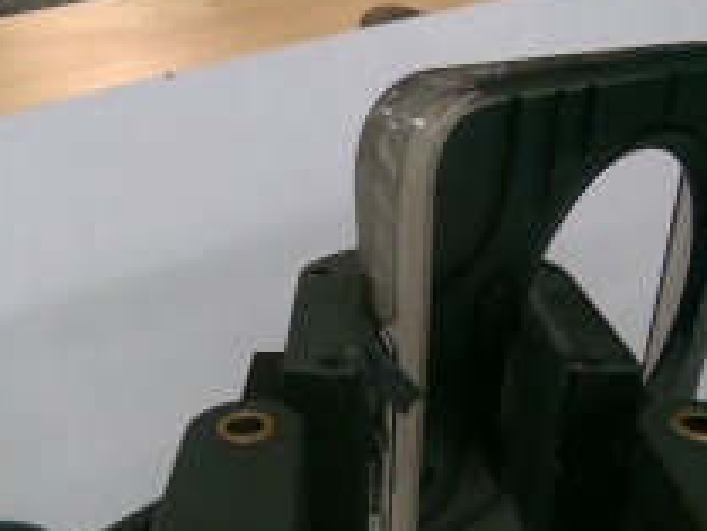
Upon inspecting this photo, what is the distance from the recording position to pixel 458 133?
0.074 metres

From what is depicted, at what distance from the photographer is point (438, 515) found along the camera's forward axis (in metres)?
0.086

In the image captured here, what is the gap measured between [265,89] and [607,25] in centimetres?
21.2

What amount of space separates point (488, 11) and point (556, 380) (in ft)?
1.269

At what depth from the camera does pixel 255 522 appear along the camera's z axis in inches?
2.32

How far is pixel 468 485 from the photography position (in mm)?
87

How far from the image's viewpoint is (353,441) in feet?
0.253

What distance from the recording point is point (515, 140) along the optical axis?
3.09 inches

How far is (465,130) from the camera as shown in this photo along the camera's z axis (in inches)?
2.93

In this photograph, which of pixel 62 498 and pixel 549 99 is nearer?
pixel 549 99

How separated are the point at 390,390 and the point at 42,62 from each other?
0.359m

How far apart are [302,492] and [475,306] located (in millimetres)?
30

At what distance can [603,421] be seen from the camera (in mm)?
75

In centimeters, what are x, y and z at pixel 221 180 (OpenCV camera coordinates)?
(-5.6, -3.6, 31.5)

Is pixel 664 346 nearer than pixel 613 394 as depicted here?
No

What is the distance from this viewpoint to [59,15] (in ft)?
1.327

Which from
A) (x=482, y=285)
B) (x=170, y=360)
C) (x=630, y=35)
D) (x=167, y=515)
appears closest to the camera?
(x=167, y=515)

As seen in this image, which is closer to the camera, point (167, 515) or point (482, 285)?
point (167, 515)

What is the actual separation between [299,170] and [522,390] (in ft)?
0.825

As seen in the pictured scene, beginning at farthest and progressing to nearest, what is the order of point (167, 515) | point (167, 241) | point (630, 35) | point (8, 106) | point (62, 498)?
1. point (630, 35)
2. point (8, 106)
3. point (167, 241)
4. point (62, 498)
5. point (167, 515)

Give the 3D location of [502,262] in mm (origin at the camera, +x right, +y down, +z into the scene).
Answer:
(17, 0, 82)

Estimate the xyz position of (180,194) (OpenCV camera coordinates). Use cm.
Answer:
(-7.2, -2.9, 30.6)

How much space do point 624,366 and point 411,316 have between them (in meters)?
0.022
